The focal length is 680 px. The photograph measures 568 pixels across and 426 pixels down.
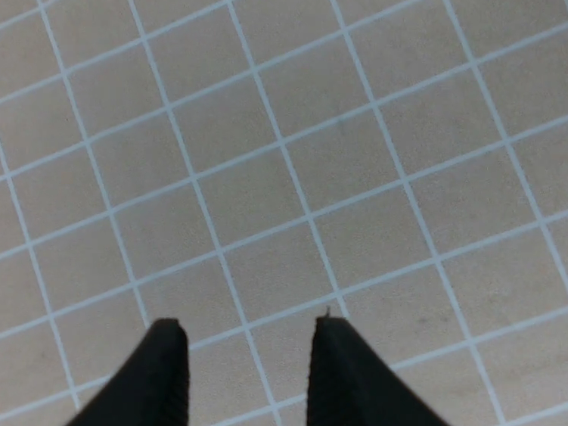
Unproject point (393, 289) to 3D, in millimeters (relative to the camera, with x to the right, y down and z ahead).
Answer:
(51, 36, 324)

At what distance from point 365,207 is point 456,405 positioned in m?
0.10

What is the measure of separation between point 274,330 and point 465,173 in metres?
0.12

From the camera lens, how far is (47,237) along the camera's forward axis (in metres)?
0.35

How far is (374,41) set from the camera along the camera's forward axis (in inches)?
13.04

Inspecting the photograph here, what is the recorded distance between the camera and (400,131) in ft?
1.07

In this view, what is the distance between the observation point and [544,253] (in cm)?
31.6

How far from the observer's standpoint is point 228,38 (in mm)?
342

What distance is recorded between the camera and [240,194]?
0.34m

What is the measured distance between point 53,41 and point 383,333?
0.23 meters

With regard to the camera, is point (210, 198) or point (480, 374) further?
point (210, 198)

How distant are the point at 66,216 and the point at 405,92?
0.597 feet

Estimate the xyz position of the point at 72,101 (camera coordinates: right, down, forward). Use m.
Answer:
(-0.111, -0.059, 0.353)

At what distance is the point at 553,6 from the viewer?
12.61 inches

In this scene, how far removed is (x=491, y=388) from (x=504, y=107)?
127mm

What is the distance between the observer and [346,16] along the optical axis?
13.14 inches

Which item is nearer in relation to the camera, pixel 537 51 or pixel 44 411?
pixel 537 51

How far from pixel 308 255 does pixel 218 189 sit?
0.182 ft

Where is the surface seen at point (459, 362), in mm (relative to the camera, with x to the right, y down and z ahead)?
(79, 68, 318)

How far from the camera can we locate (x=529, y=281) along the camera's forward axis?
31.6 cm
